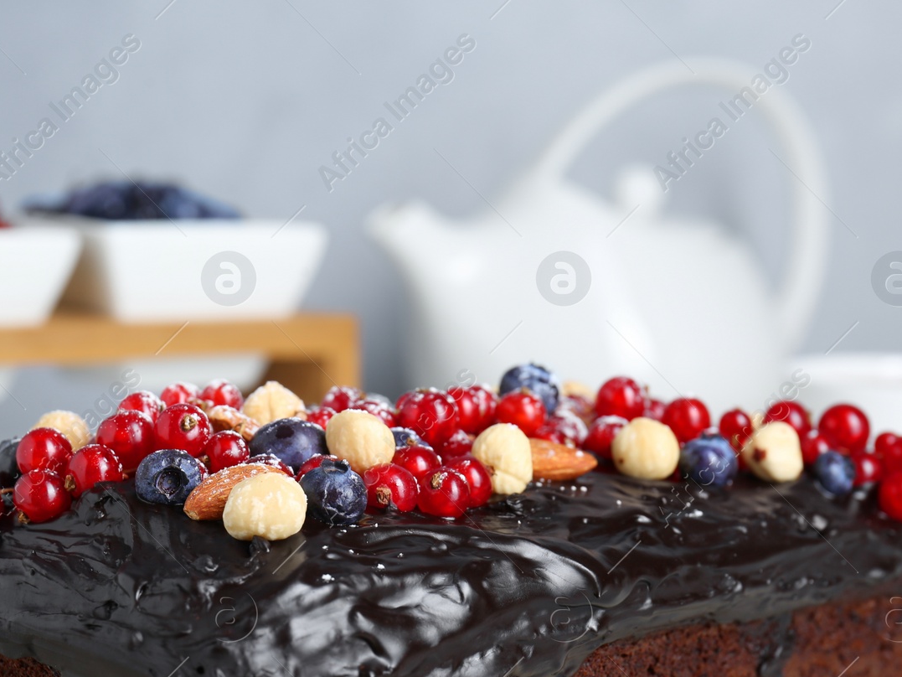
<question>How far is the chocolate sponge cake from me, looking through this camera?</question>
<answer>about 418 millimetres</answer>
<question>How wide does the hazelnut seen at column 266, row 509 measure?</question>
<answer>about 13 millimetres</answer>
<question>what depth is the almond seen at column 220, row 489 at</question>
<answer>about 430 millimetres</answer>
